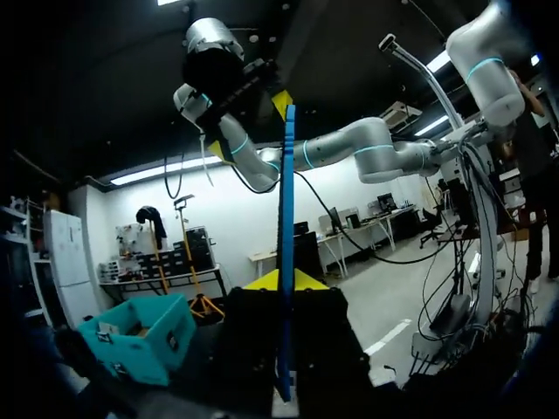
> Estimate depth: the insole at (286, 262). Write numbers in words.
Nine centimetres.
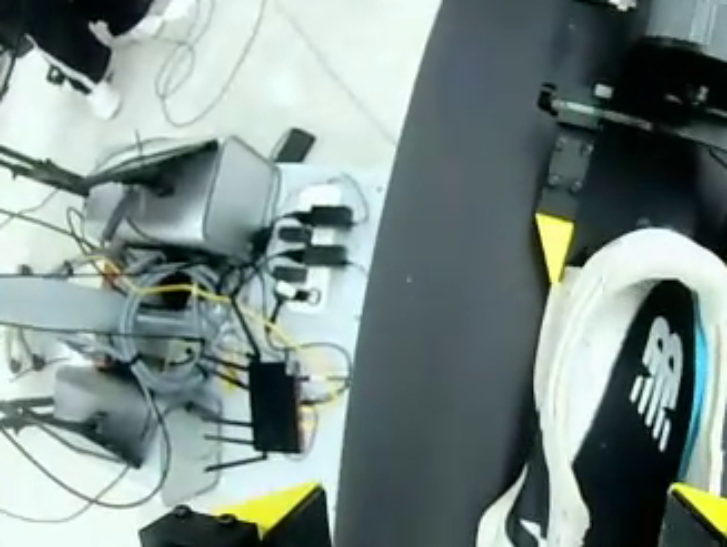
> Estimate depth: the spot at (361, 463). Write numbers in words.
Twenty-eight centimetres.
